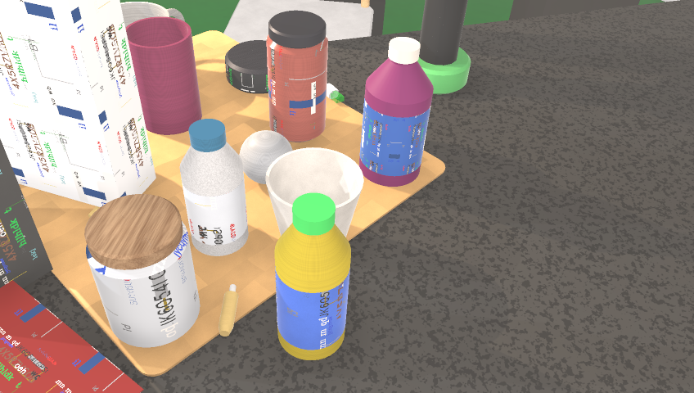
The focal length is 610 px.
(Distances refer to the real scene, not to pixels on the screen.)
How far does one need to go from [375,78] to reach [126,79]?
0.234 m

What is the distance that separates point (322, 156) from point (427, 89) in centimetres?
12.5

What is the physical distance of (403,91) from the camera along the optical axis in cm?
59.3

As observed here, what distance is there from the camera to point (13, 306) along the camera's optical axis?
0.502 m

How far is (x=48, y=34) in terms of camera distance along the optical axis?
1.612 ft

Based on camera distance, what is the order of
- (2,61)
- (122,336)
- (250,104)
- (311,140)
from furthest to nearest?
(250,104) > (311,140) > (2,61) > (122,336)

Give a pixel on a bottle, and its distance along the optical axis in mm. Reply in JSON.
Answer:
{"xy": [395, 116], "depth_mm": 604}

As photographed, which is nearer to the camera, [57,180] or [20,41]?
[20,41]

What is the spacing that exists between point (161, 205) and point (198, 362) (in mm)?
132

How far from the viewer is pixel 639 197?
677 millimetres

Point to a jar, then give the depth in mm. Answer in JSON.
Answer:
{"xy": [297, 74], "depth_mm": 649}

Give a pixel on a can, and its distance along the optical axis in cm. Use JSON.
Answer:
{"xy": [248, 66], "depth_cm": 76.8}

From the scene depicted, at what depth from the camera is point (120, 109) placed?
1.845ft

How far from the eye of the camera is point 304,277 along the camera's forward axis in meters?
0.435

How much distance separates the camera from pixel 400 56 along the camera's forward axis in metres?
0.582

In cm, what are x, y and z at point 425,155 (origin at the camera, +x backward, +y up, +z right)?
(-70.9, 4.7, 9.0)

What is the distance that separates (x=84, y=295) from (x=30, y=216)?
0.082 m

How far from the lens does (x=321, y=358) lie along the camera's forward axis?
0.503 metres

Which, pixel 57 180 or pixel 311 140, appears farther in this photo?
pixel 311 140

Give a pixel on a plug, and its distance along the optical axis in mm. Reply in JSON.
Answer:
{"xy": [334, 93], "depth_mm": 777}

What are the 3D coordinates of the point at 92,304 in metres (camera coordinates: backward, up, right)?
(-0.529, -0.094, -0.220)
